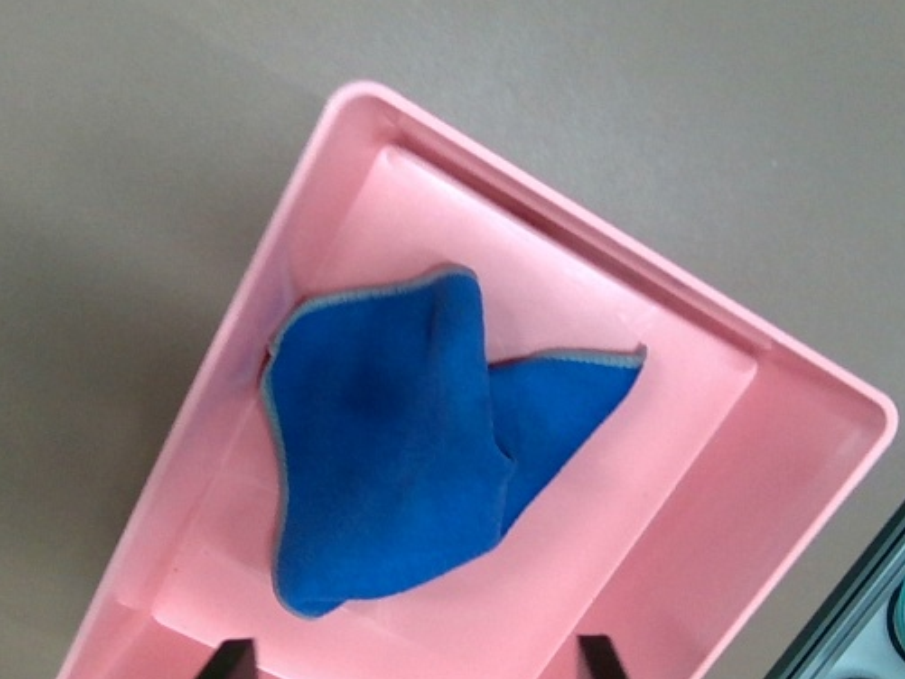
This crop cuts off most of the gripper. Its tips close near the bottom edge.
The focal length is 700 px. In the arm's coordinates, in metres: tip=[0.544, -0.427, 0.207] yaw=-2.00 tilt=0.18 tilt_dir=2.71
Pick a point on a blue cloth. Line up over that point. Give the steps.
Blue cloth: at (414, 446)
Spot straight below the gripper: (436, 437)
Gap right in the image ≈ -0.011 m
Gap up in the image ≈ -0.008 m
Image right, in the arm's axes = (cos(yaw), sin(yaw)) = (cos(-2.00), sin(-2.00)) = (-0.416, -0.909)
Image up, in the arm's axes = (-sin(yaw), cos(yaw)) = (0.909, -0.416)
Move = gap right · image right + gap up · image up = -0.011 · (-0.416, -0.909) + (-0.008) · (0.909, -0.416) = (-0.003, 0.013) m
Target = tip + move = (0.544, -0.427) + (-0.003, 0.013) = (0.541, -0.414) m
Length of the move = √((-0.003)² + 0.013²) = 0.013 m
Lined up to begin with (within 0.02 m)? 0.013 < 0.02, so yes
